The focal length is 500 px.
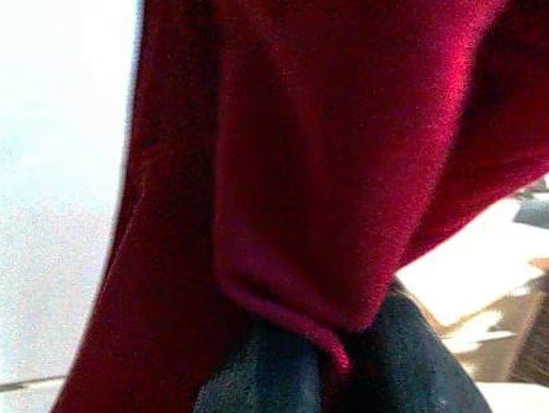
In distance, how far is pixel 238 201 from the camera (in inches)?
2.86

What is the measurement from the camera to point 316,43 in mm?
61

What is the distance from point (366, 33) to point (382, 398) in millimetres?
43

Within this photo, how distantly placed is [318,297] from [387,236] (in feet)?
0.04

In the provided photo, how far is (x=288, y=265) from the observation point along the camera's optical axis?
68mm

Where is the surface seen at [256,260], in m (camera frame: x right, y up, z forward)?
(-0.002, -0.008, 0.069)

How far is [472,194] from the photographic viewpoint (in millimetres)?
67

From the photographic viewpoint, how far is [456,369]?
0.207 ft

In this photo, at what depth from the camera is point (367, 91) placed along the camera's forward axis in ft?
0.19

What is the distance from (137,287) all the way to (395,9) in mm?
66

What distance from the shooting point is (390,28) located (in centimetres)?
5.6

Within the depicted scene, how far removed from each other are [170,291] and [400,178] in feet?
0.15

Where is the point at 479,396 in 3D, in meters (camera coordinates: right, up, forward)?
(0.026, -0.024, 0.062)

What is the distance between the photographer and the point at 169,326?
87 millimetres

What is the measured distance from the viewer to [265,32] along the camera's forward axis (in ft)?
0.22

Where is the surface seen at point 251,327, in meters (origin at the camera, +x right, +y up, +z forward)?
(-0.003, -0.017, 0.069)
